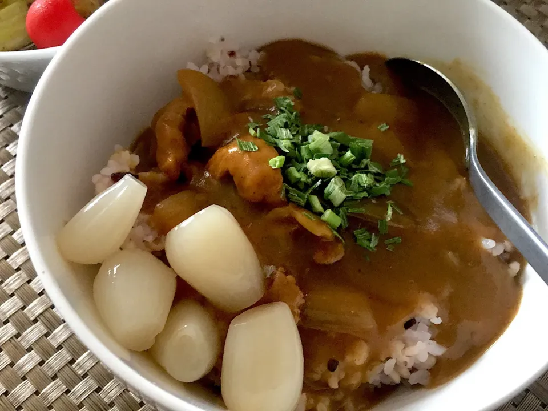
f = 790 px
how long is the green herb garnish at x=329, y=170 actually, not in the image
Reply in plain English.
I make the green herb garnish at x=329, y=170 about 5.0 cm.

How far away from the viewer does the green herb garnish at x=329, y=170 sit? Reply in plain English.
About 21.1 cm.

